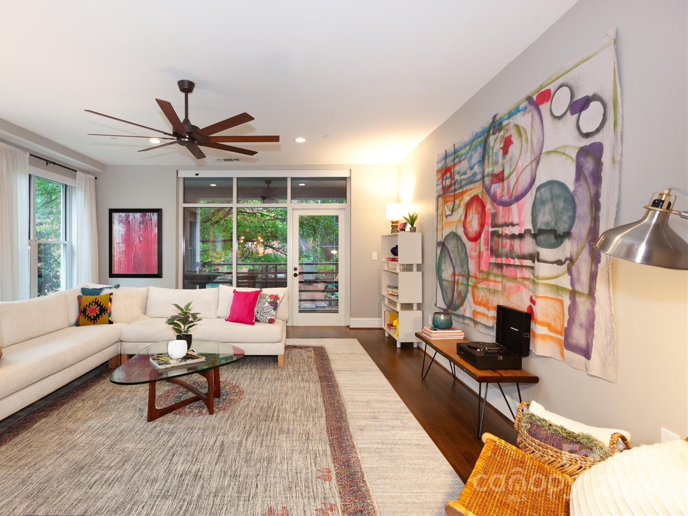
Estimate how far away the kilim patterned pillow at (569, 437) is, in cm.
161.0
